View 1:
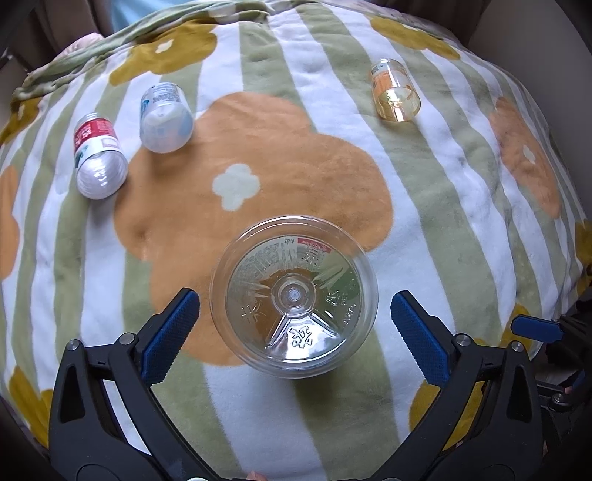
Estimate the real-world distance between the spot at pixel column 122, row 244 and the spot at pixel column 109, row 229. 2.9 centimetres
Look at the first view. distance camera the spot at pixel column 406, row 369 14.6 centimetres
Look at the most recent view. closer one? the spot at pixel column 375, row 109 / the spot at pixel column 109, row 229 the spot at pixel column 109, row 229
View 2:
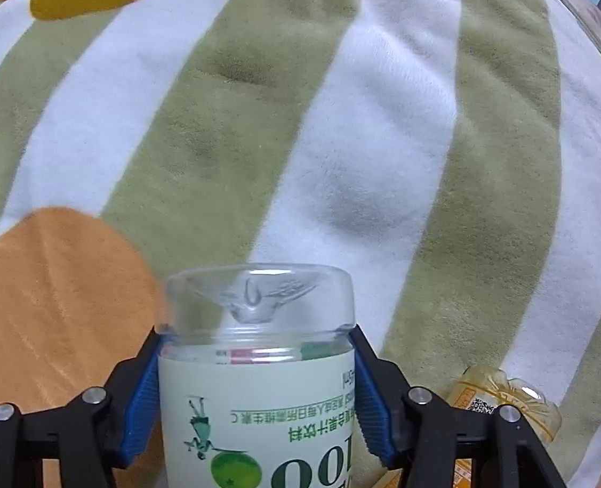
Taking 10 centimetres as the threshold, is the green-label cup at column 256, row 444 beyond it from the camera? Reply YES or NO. NO
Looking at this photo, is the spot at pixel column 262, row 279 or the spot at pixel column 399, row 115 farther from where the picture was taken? the spot at pixel column 399, row 115
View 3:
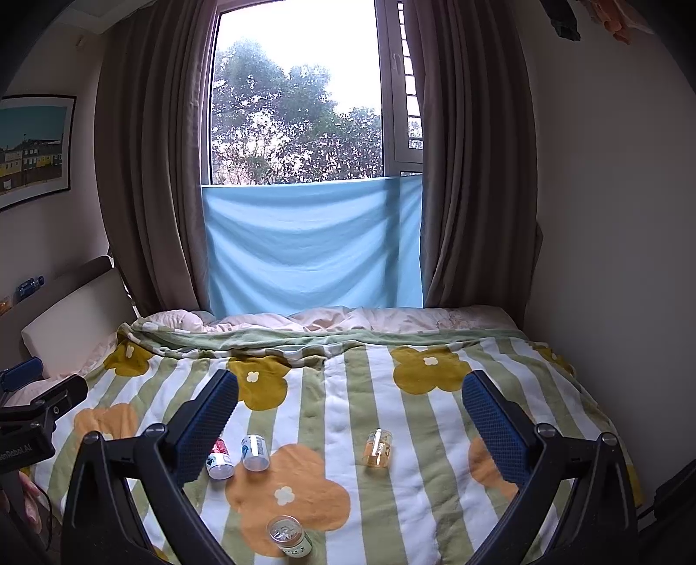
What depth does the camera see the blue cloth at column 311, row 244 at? 120.0 centimetres
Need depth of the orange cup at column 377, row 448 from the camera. 50.3 centimetres
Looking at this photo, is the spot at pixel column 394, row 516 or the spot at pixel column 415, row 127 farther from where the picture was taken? the spot at pixel column 415, row 127
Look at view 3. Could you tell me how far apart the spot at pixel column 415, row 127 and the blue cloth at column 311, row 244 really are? 70.4 centimetres
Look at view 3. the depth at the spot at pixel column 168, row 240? 96.4 centimetres
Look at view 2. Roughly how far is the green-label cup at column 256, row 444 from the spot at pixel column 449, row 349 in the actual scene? 9.2 centimetres
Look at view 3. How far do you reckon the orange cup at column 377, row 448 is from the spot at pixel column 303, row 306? 89.0 centimetres
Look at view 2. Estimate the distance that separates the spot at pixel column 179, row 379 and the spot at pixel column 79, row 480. 3.9 centimetres
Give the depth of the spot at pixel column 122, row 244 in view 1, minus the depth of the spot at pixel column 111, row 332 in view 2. 7.0 centimetres
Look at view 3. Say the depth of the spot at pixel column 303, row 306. 130.0 centimetres
